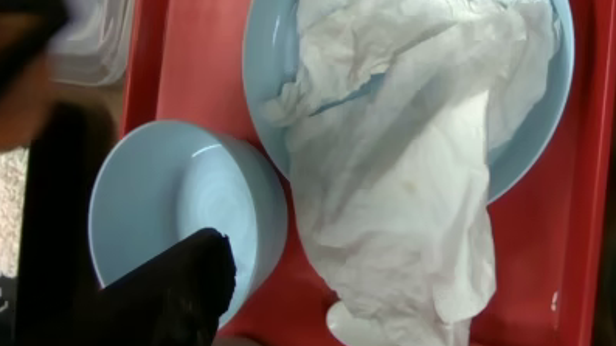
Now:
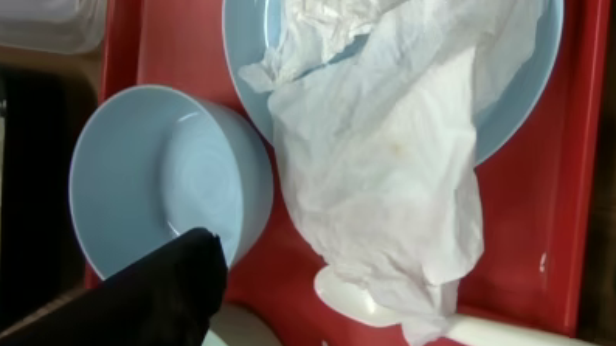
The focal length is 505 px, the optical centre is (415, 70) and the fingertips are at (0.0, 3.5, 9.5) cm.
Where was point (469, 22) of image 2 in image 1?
[482, 64]
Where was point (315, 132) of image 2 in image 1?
[331, 167]
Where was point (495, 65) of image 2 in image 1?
[508, 106]
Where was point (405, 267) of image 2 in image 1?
[418, 305]
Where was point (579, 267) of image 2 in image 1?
[591, 307]
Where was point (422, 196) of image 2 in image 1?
[436, 234]
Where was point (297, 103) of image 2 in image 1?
[313, 138]
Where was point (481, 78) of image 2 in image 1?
[494, 119]
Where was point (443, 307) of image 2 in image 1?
[456, 345]
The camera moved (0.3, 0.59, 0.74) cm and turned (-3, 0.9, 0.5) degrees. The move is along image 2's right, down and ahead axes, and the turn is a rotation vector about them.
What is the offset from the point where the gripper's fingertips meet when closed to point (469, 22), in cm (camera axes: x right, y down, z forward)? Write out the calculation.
Same point in image 1: (482, 64)
Lens distortion: small
Without the rotation = (482, 64) rotated by (3, -0.9, -0.5) degrees = (474, 37)
Disparity in y = 37 - 22 = 15 px
Pixels from centre = 37 - 70 = -33 px
Depth = (focal length * move down - pixels from centre * move ahead) / disparity = (505 * 0.59 - (-33) * 0.74) / 15 = (297.95 - (-24.42)) / 15 = 322.37 / 15 = 21.5 cm
Right of the camera = (x - centre x) * depth / focal length = (469 - 415) * 21.5 / 505 = 2.3 cm
Down from the camera = (y - centre y) * depth / focal length = (22 - 70) * 21.5 / 505 = -2.0 cm
Offset = (right, down, depth) - fingertips = (2.3, -2.0, 21.5) - (0.0, 3.5, 9.5) = (2.3, -5.5, 12.0) cm
Is that point where the fingertips would close? no
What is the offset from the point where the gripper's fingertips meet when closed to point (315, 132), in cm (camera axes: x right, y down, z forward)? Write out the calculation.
Same point in image 1: (331, 167)
Lens distortion: small
Without the rotation = (331, 167) rotated by (3, -0.9, -0.5) degrees = (324, 141)
Disparity in x = 324 - 315 = 9 px, too small to triangulate
Estimated depth: about 26.1 cm
Right of the camera = (x - centre x) * depth / focal length = (315 - 415) * 26.1 / 505 = -5.2 cm
Down from the camera = (y - centre y) * depth / focal length = (132 - 70) * 26.1 / 505 = 3.2 cm
Offset = (right, down, depth) - fingertips = (-5.2, 3.2, 26.1) - (0.0, 3.5, 9.5) = (-5.2, -0.3, 16.6) cm
Is that point where the fingertips would close? no
